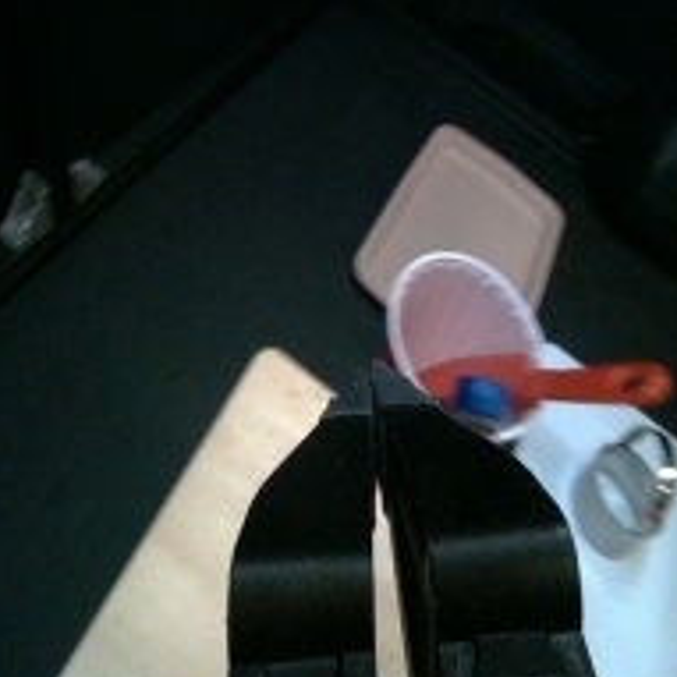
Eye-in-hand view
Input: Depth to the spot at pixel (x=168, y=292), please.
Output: Around 406 mm.
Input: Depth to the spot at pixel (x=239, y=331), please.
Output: Around 405 mm.
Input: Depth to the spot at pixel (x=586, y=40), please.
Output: Around 682 mm.
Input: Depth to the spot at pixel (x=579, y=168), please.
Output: Around 606 mm.
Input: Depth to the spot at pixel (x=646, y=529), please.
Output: Around 367 mm.
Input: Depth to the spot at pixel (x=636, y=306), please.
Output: Around 524 mm.
